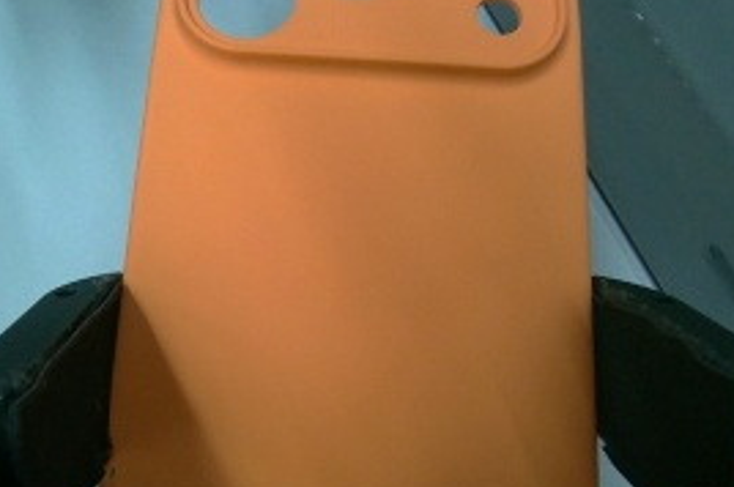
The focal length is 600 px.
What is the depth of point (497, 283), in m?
0.082
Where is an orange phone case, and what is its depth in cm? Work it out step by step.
Pixel: (354, 414)
Opposite edges: (127, 262), (587, 262)
Size in the image = 587 - 127 = 460 px
Real size: about 6.5 cm
Depth = focal length * real size / size in the image = 600 * 6.5 / 460 = 8.5 cm
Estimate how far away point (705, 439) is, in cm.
6.5
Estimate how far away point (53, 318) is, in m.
0.076
